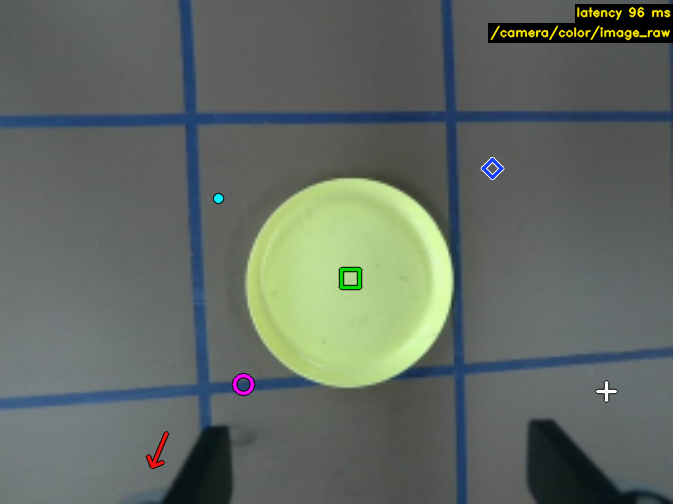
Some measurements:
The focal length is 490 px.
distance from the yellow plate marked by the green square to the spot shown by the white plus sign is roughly 11.2 inches
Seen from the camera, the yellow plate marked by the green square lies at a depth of 17.5 inches.
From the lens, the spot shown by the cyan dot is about 16.9 inches away.
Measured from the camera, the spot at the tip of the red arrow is 17.0 inches away.
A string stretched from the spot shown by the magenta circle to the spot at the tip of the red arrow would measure 4.2 inches.
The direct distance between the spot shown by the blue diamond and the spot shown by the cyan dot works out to 10.0 inches.
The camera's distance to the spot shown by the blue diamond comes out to 18.1 inches.
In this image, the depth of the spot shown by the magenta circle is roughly 17.3 inches.
